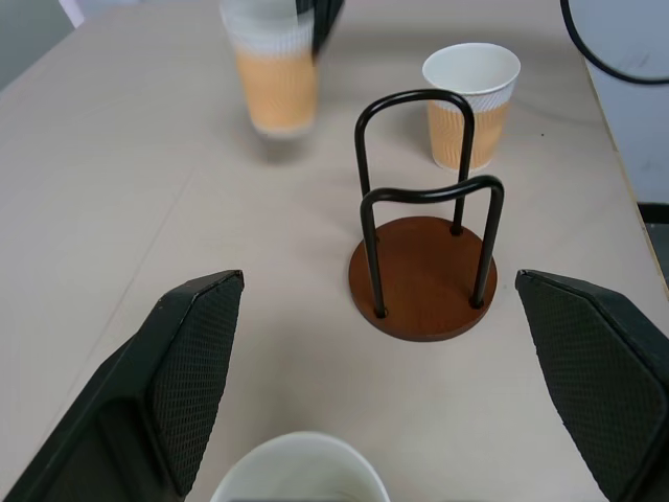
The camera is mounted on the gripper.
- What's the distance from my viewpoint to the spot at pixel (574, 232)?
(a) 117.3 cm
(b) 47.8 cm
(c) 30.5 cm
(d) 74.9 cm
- c
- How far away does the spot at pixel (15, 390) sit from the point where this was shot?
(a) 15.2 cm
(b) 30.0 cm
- b
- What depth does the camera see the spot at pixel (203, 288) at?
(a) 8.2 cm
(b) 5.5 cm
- a
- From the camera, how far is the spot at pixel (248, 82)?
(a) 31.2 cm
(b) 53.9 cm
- a
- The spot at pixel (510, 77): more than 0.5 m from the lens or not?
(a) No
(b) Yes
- a
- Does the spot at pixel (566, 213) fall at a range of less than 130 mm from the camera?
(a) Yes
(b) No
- b
